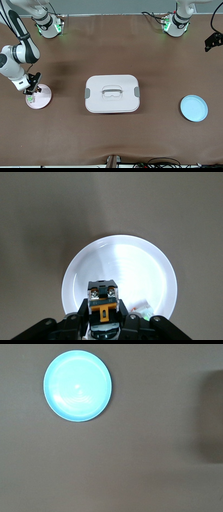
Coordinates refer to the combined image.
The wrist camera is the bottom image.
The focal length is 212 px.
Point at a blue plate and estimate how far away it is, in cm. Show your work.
Location: (77, 385)
Opposite edges: (77, 350), (77, 421)
Size in pixels = 421 - 350 = 71 px
True size ≈ 18.6 cm
Depth = focal length × true size / size in pixels = 212 × 18.6 / 71 = 55.5 cm
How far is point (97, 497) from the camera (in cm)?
64.1
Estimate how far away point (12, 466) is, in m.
0.631
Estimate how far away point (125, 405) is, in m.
0.591
